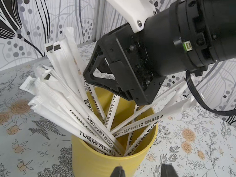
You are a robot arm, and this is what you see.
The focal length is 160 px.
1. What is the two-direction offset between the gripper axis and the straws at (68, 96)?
Left 72 millimeters, up 5 millimeters.
